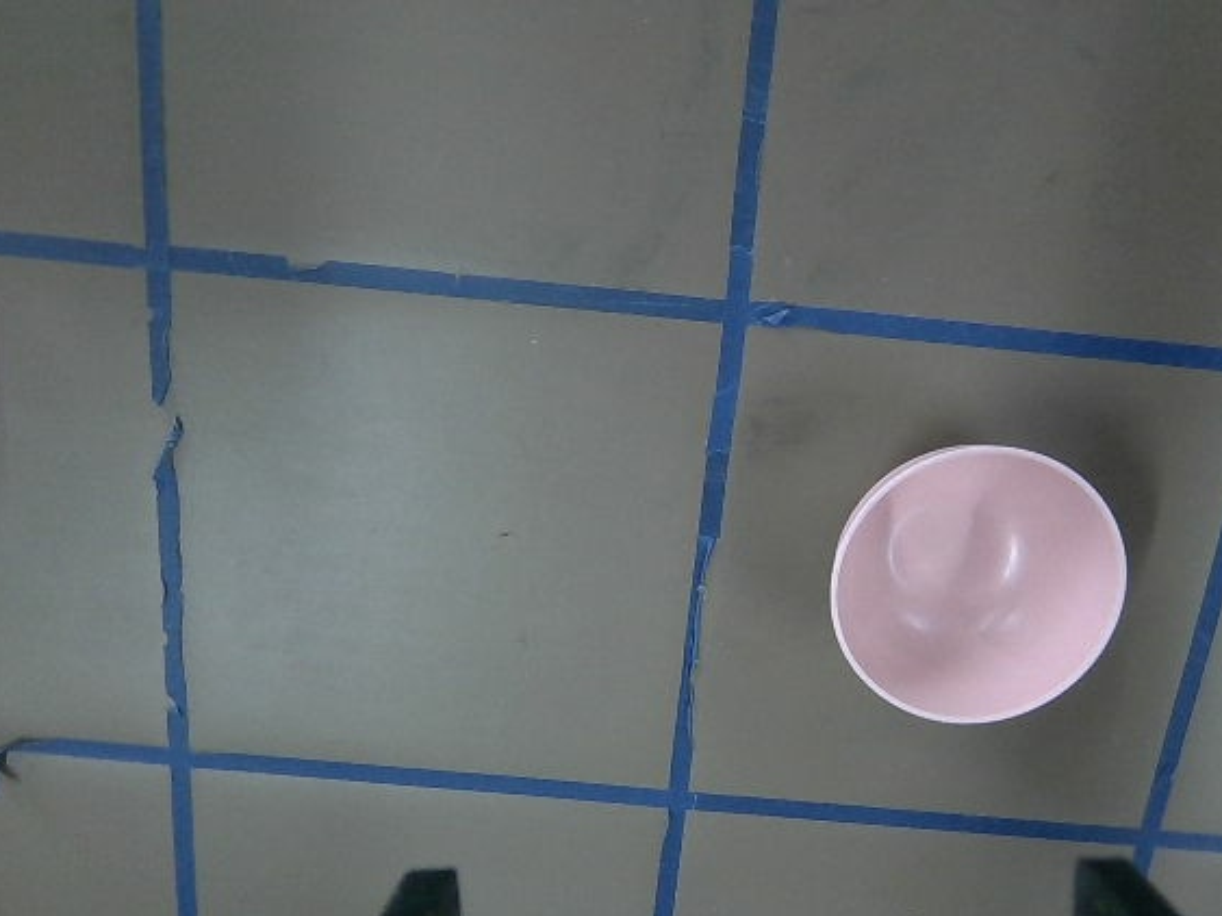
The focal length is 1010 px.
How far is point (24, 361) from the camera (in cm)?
43.2
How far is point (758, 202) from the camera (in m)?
0.414
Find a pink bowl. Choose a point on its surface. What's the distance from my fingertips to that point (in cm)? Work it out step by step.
Where the fingertips would meet: at (761, 887), depth ≈ 16.0 cm
Pink bowl: at (977, 574), depth ≈ 45.6 cm
Ahead = object depth - fingertip depth = 45.6 - 16.0 = 29.6 cm
Right of the fingertips ≈ 12.1 cm
Down from the fingertips ≈ -3.5 cm
Total distance = √(ahead² + right² + down²) = √(29.6² + 12.1² + (-3.5)²) = 32.2 cm
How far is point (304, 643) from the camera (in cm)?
47.0
